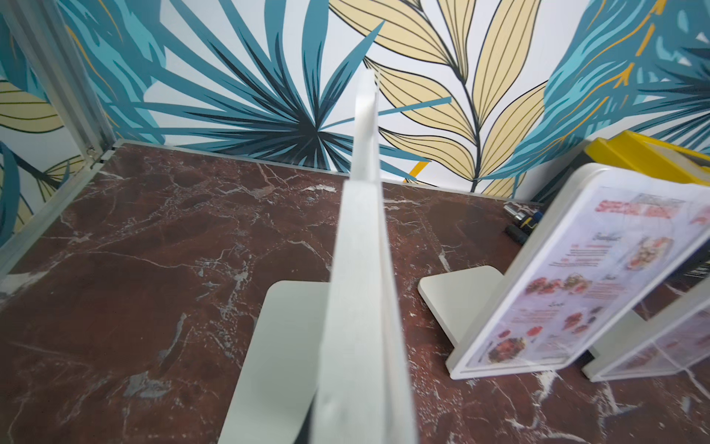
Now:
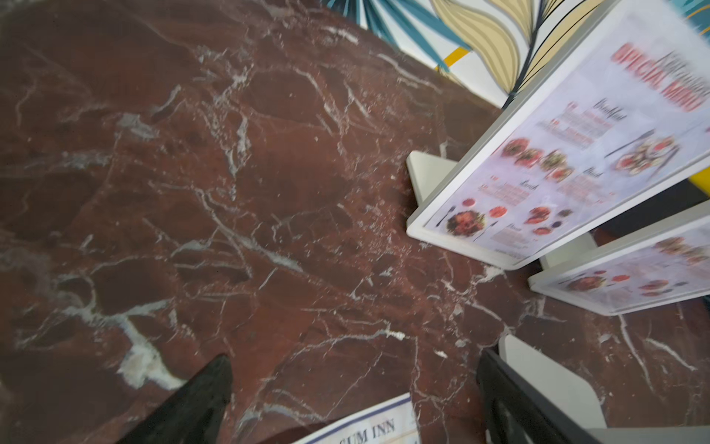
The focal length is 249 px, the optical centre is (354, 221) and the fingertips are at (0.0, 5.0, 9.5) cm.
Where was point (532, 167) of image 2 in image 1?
[555, 291]
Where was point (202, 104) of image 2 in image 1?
[210, 324]
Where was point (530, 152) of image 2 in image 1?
[550, 283]
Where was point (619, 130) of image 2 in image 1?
[620, 245]
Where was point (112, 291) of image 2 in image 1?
out of view
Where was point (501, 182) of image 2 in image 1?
[531, 310]
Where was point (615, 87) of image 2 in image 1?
[605, 224]
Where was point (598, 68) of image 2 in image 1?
[588, 218]
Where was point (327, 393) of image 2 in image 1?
out of view
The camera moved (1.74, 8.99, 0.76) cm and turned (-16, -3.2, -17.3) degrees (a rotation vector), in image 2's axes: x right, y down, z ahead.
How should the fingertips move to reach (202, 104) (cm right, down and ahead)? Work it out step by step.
In image 1: (210, 324)
Lens distortion: small, but non-square pixels can throw off triangulation
Estimated depth ≈ 24.8 cm
Right of the camera ≈ -15.2 cm
Down from the camera ≈ -10.9 cm
Offset = (right, down, depth) − fingertips = (-15.2, -10.9, 24.8) − (0.0, 5.0, 9.5) = (-15.2, -15.9, 15.3) cm
Is that point where the fingertips would close? no
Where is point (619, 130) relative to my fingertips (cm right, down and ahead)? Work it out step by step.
In image 1: (620, 245)
Lens distortion: small
Corrected for the turn = (620, 245) rotated by (16, 3.2, 17.3) degrees = (632, 259)
Shift in y = 259 − 130 = 129 px
Pixels from centre = 259 − 221 = 38 px
Depth = (focal length × move down − pixels from centre × move ahead) ÷ shift = (249 × 8.99 − 38 × 0.76) ÷ 129 = (2238.51 − 28.88) ÷ 129 = 2209.63 ÷ 129 = 17.1 cm
Right of the camera ≈ 18.3 cm
Down from the camera ≈ -5.8 cm
Offset = (right, down, depth) − fingertips = (18.3, -5.8, 17.1) − (0.0, 5.0, 9.5) = (18.3, -10.8, 7.6) cm
Is that point where the fingertips would close? no
